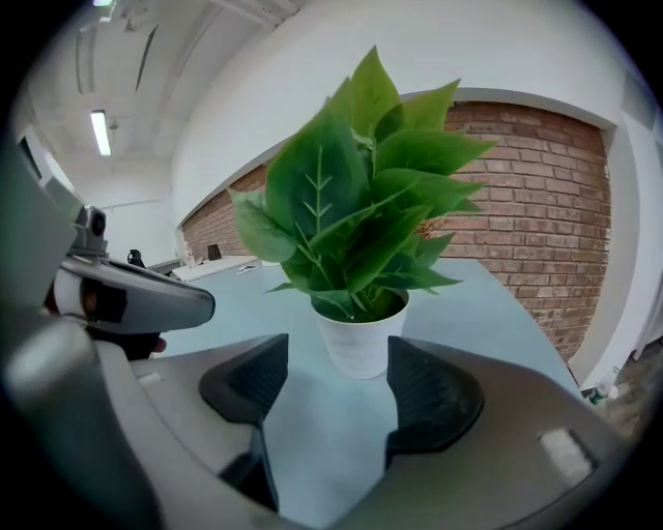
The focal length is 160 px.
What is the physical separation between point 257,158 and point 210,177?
0.779m

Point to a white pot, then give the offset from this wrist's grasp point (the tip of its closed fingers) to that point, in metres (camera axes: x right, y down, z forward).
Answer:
(358,343), offset (0.029, 0.017, 0.019)

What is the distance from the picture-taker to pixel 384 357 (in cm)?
14.0

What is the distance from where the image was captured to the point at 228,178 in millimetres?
1011

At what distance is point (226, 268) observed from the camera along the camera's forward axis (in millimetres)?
845

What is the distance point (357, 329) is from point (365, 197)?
0.101 meters

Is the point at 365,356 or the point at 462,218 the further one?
the point at 462,218

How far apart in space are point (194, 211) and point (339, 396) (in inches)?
104.95

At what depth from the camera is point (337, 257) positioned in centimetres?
10.9

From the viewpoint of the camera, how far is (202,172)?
1.239 meters

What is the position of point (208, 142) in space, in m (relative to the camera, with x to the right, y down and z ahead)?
(-1.248, -1.205, 1.078)

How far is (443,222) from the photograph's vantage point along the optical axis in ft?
1.803

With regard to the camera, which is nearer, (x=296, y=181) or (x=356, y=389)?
(x=296, y=181)

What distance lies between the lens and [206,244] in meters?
1.811

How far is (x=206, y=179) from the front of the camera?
47.69 inches

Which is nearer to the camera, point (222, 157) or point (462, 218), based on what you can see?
point (462, 218)

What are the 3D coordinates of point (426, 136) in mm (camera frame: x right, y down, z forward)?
(61, -83, 77)

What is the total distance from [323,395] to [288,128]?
100.4 centimetres
